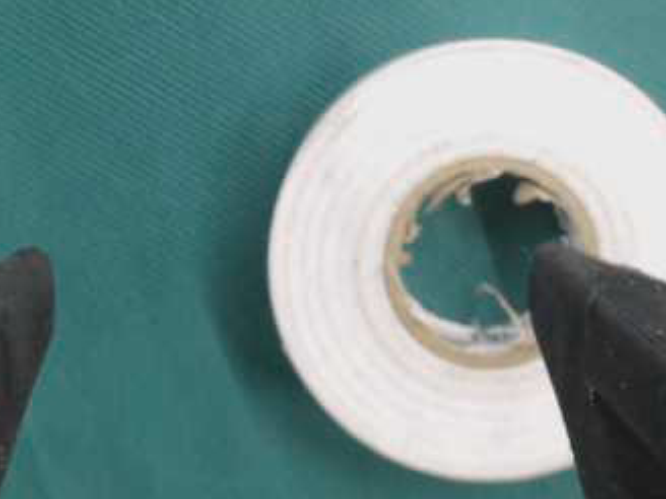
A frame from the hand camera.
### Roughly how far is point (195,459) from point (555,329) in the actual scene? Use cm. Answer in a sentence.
In the real scene, point (195,459) and point (555,329) are separated by 11.1 cm, point to point.

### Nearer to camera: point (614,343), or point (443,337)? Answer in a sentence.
Measured from the camera, the closer of point (614,343) and point (443,337) is point (614,343).

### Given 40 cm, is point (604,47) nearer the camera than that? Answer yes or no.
yes

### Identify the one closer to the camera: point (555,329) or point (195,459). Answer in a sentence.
Between point (555,329) and point (195,459), the one more in the foreground is point (555,329).

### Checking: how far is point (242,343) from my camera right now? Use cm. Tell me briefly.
The photo places point (242,343) at a depth of 24.2 cm.

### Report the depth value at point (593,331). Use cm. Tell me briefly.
From the lens, point (593,331) is about 13.9 cm away.

